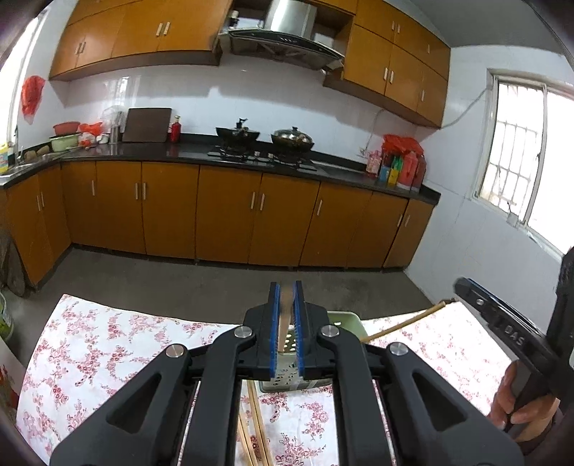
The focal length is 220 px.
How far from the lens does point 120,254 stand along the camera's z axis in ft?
4.413

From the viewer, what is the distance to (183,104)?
141.9 centimetres

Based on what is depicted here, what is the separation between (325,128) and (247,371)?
6.455 ft

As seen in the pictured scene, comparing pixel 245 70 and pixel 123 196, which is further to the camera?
pixel 245 70

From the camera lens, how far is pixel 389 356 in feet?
0.208

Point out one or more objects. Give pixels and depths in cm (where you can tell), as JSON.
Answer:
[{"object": "holder", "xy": [344, 317], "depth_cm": 29.9}, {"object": "chopstick", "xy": [286, 315], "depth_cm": 11.9}, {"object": "desk", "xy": [108, 344]}]

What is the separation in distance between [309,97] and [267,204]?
102.5 cm

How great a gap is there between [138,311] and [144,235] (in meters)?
0.533

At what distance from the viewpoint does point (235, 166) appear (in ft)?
4.035

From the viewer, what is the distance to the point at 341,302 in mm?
1477

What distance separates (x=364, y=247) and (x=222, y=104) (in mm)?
1627

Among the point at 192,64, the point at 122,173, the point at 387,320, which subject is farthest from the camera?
the point at 192,64

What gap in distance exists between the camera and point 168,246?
1.366 m

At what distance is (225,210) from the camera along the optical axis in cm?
134.0

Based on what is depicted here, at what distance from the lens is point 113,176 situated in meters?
1.050

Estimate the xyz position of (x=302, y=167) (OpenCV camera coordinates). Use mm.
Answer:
(110, -440, 1450)

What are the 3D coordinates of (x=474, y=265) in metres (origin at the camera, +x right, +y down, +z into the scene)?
(1.465, 0.253, 1.250)

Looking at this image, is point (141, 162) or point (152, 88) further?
point (152, 88)
